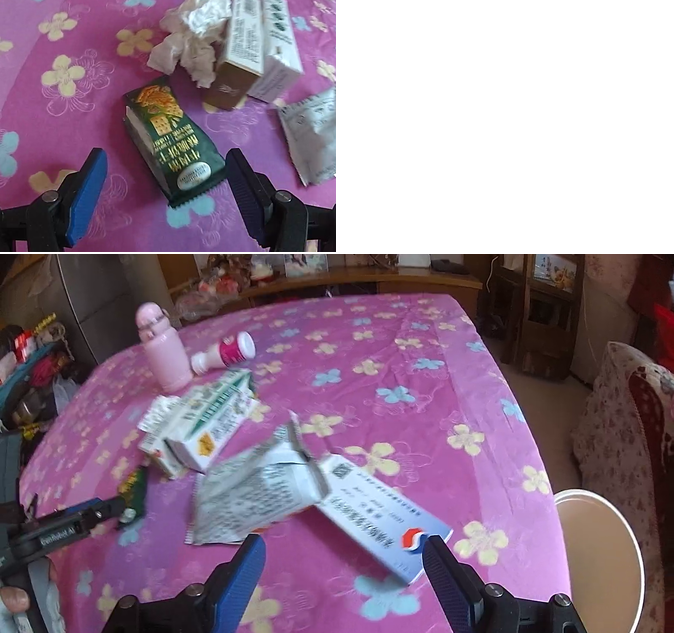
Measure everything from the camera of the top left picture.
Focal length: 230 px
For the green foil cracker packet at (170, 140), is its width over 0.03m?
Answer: yes
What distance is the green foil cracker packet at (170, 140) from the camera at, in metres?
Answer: around 0.135m
